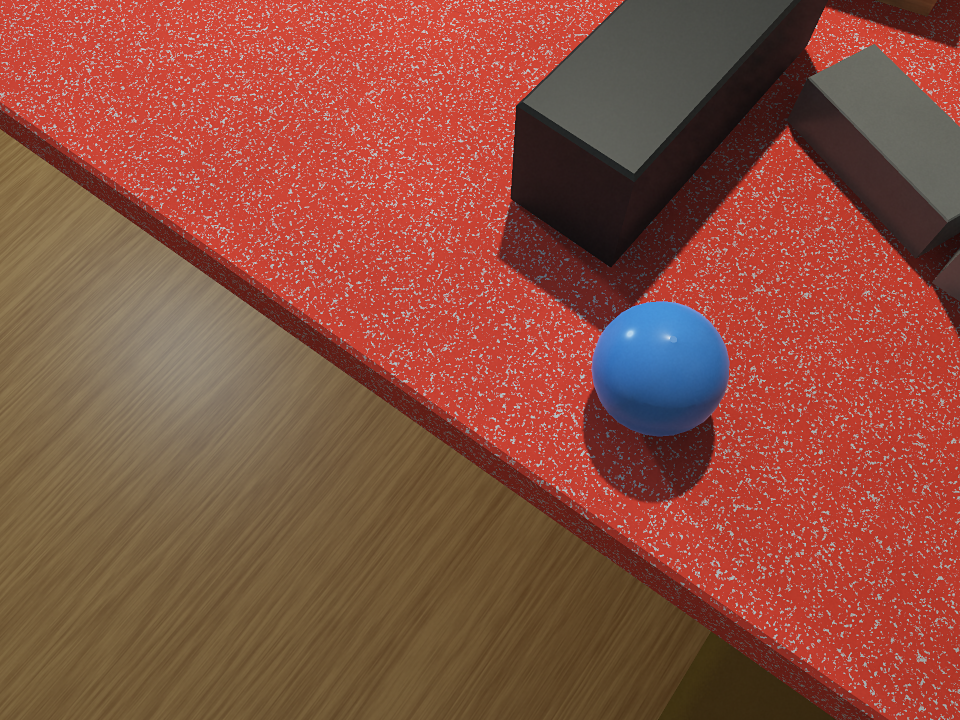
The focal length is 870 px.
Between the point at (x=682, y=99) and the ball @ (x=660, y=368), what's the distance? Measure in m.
0.090 m.

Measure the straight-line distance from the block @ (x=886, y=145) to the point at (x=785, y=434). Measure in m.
0.111 m.

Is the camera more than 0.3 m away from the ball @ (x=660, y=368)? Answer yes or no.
No.

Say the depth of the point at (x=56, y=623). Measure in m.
1.158 m.

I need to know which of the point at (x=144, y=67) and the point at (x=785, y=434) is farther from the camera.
The point at (x=144, y=67).

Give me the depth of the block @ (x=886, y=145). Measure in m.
0.310 m.

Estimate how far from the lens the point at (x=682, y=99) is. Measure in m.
0.281 m.

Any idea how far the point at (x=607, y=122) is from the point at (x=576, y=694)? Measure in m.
0.990 m.

